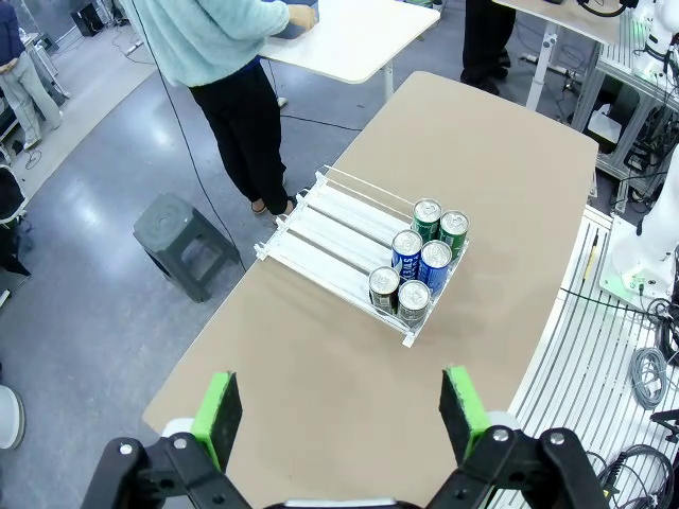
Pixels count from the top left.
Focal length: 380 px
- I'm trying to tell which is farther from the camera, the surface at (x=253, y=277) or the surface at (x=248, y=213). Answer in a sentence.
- Of the surface at (x=253, y=277) and the surface at (x=248, y=213), the more distant from the viewpoint is the surface at (x=248, y=213).
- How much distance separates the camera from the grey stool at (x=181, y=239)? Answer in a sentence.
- The image puts the grey stool at (x=181, y=239) at a depth of 4.9ft.
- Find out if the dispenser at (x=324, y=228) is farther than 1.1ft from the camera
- yes
